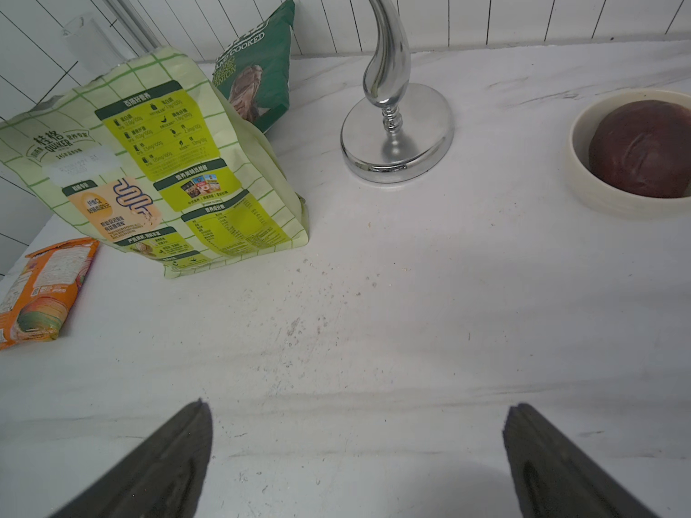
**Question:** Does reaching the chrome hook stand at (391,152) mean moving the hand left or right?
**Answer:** Right

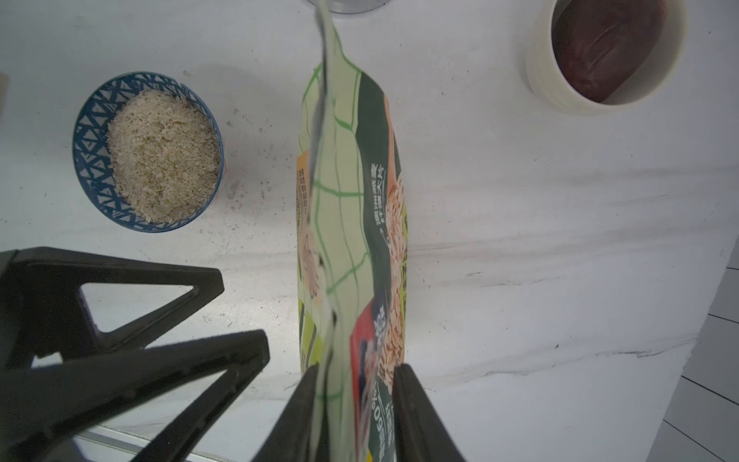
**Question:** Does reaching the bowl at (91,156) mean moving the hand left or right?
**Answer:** Left

